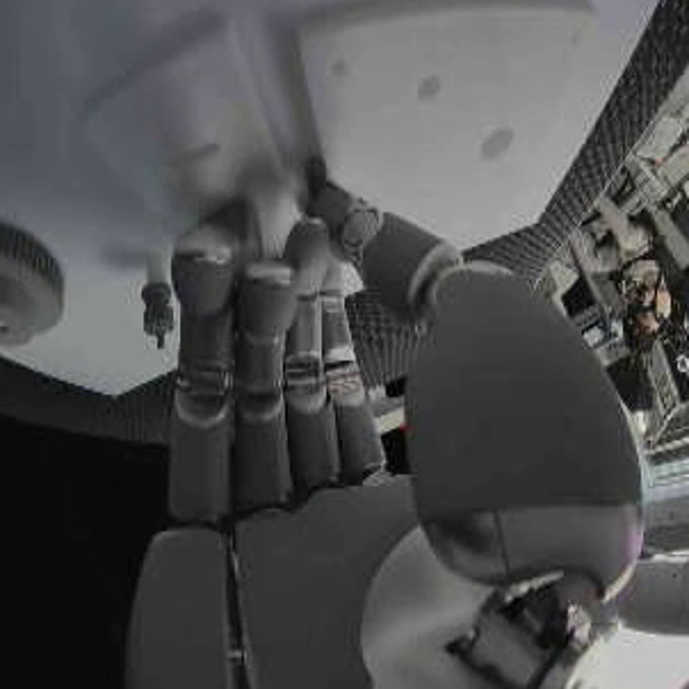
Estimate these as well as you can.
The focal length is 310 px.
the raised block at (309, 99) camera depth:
3.3 inches
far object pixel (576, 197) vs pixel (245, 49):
pixel (576, 197)
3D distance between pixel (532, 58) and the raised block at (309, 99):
3.4 inches
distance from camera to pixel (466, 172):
5.2 inches
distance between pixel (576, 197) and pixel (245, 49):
10.6 inches
